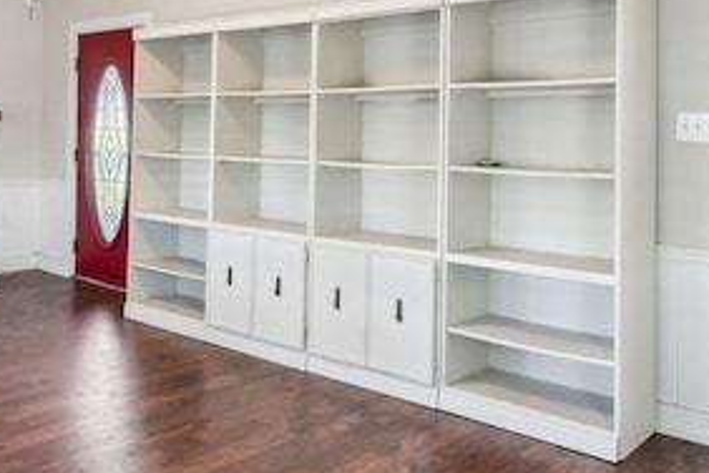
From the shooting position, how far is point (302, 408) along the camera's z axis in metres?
3.83

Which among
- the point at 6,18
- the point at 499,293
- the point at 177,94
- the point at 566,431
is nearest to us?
the point at 566,431

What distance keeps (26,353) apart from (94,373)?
0.57m

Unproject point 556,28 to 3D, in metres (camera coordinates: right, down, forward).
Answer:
(0.96, -1.01, 3.86)

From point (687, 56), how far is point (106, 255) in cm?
447

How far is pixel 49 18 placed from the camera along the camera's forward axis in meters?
6.56

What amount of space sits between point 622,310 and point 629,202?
0.45 meters

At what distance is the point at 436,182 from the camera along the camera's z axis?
13.9 ft

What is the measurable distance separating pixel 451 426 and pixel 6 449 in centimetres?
192

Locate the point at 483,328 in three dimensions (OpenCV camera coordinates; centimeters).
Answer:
(60, 42, 397)

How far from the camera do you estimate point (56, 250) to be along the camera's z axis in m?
6.71

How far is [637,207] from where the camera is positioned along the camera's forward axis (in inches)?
139

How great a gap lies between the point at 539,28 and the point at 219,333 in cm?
251

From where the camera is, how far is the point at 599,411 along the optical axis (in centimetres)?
373

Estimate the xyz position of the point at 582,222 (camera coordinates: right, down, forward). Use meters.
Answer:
(1.05, -0.09, 3.92)

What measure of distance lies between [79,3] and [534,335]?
4.59 m

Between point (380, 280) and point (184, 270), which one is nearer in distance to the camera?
point (380, 280)

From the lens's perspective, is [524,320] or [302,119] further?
[302,119]

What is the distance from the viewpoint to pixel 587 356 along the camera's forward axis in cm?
357

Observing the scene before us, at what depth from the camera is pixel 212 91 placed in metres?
4.74

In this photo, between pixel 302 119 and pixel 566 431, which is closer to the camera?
pixel 566 431

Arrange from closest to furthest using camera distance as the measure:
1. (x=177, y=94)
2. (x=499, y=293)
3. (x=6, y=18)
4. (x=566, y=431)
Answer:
(x=566, y=431) → (x=499, y=293) → (x=177, y=94) → (x=6, y=18)

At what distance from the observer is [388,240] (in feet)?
14.1
